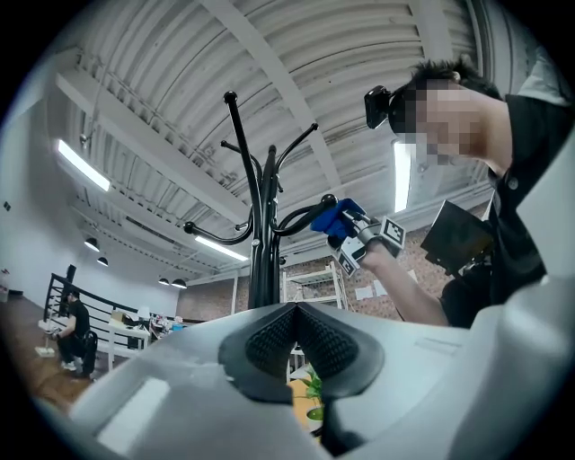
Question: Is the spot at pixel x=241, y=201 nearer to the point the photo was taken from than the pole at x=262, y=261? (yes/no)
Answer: no

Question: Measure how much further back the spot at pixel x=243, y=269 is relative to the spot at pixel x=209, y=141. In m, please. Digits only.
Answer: 2.78

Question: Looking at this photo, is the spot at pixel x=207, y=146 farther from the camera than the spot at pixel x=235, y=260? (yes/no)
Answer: no

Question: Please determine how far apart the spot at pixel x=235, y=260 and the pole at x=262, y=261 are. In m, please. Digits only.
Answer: 4.35

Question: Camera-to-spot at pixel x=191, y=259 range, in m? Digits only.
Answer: 3.80

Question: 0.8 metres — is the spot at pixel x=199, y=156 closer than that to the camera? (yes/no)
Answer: no

